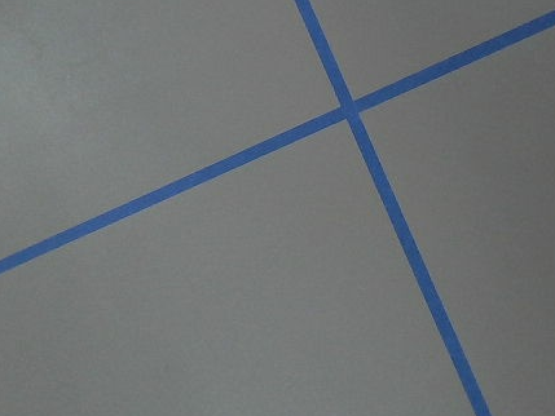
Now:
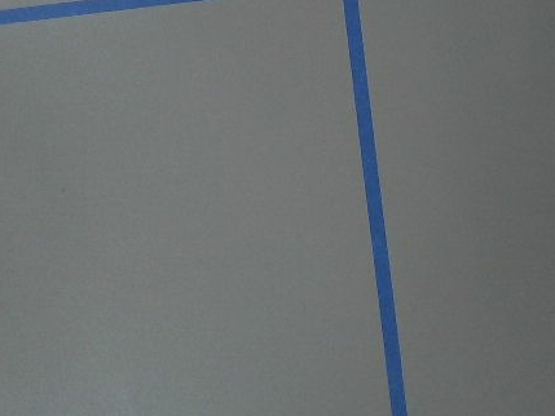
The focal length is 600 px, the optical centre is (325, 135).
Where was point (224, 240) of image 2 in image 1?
[314, 376]
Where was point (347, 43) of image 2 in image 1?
[368, 169]
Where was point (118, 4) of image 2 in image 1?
[163, 193]
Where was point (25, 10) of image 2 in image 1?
[90, 222]
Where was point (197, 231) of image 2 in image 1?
[288, 374]
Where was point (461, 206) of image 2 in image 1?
[517, 288]
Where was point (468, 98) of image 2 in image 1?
[494, 187]
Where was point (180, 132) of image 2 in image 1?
[248, 289]
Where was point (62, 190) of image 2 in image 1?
[165, 367]
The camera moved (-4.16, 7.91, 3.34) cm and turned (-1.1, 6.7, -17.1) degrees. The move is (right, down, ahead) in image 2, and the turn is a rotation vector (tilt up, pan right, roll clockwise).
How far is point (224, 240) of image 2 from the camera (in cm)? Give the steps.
In image 1: (314, 376)
Lens distortion: small
Corrected for the turn = (314, 376) rotated by (1.1, -6.7, 17.1) degrees = (175, 342)
Parallax in y = 342 - 240 = 102 px
Pixels from centre = 342 - 135 = 207 px
Depth = (focal length * move down - pixels from centre * move ahead) / parallax = (600 * 7.91 - 207 * 3.34) / 102 = (4746 - 691.38) / 102 = 4054.62 / 102 = 39.8 cm
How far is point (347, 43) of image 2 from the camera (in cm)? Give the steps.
In image 1: (368, 169)
Lens distortion: small
Corrected for the turn = (368, 169) rotated by (1.1, -6.7, 17.1) degrees = (289, 158)
Parallax in y = 158 - 43 = 115 px
Pixels from centre = 158 - 135 = 23 px
Depth = (focal length * move down - pixels from centre * move ahead) / parallax = (600 * 7.91 - 23 * 3.34) / 115 = (4746 - 76.82) / 115 = 4669.18 / 115 = 40.6 cm
